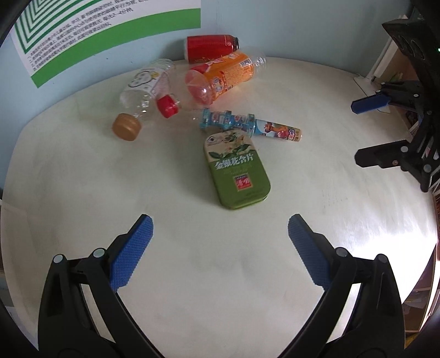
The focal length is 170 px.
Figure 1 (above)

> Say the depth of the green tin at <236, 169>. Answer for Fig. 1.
7.8 inches
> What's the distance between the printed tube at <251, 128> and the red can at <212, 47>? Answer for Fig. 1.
8.3 inches
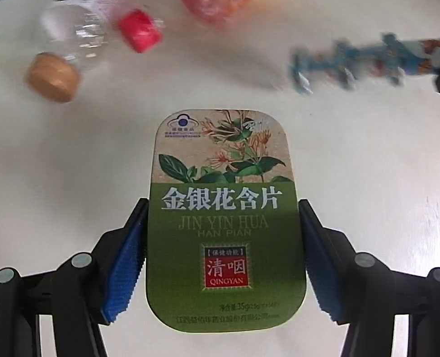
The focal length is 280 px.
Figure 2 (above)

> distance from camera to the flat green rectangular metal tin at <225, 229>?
4.0 inches
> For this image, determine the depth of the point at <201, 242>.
3.9 inches
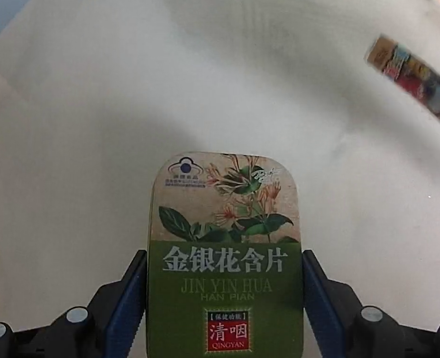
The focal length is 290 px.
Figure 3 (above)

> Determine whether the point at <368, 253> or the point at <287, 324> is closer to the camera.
The point at <287, 324>
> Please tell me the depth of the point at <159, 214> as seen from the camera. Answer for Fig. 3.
4.2 inches
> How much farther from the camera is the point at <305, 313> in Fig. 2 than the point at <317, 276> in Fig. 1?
3.5 inches
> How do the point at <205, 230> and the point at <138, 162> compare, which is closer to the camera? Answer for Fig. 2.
The point at <205, 230>
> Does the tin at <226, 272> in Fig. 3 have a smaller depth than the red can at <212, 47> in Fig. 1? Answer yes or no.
Yes
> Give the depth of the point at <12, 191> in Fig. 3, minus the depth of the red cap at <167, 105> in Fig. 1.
-1.4 inches
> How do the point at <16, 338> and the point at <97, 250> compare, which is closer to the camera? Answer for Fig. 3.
The point at <16, 338>
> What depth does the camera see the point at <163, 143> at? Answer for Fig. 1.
8.9 inches
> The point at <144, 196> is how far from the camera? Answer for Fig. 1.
7.7 inches
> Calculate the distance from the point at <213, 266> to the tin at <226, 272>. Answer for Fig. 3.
0.2 inches
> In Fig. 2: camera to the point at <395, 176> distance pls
6.7 inches
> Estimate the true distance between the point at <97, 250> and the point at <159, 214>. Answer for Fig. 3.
2.8 inches
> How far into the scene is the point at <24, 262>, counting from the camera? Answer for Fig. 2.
6.3 inches
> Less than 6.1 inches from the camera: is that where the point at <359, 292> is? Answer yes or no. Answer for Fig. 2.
Yes
